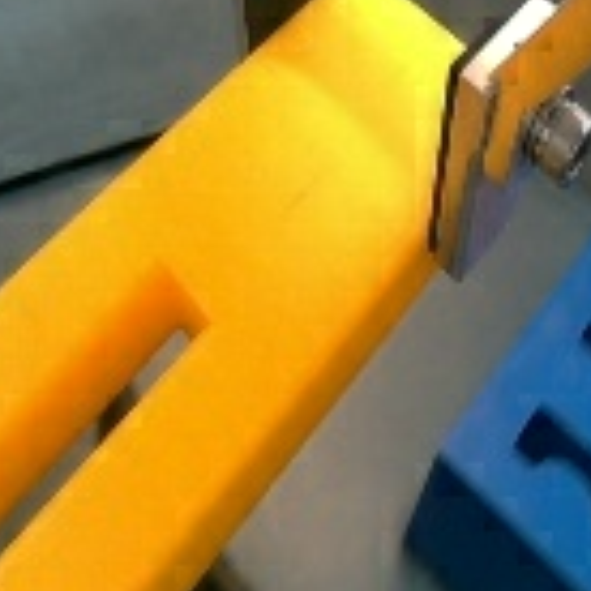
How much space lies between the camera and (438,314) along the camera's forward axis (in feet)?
1.309

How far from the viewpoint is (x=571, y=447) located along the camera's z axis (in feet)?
0.958

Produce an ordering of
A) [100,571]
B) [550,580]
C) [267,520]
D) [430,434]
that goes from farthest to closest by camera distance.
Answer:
[430,434] → [267,520] → [550,580] → [100,571]

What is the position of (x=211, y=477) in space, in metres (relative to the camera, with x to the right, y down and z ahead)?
(-0.013, 0.021, 0.105)

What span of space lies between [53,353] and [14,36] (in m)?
0.316

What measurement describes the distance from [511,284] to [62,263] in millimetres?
362

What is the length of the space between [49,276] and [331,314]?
1.97 inches

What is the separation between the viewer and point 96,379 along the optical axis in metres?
0.119

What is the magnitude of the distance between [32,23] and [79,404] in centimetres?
32.2

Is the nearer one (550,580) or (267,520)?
(550,580)

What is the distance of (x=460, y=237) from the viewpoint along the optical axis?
11.4 cm

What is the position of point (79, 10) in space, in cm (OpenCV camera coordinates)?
(-13.1, -13.0, 40.8)

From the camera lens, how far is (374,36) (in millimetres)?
140

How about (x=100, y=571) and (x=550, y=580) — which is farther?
(x=550, y=580)

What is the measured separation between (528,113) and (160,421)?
0.069 metres

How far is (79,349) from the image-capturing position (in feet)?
0.380

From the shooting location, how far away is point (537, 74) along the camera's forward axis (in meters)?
0.101

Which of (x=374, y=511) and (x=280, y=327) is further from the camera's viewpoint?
(x=374, y=511)

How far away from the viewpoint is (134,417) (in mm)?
109

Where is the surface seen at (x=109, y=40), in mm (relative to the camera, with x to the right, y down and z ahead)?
(-116, -119, 418)

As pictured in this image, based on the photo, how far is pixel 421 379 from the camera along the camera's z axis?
36.4 cm

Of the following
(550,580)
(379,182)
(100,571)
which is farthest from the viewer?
(550,580)

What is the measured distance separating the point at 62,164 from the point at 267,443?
327mm
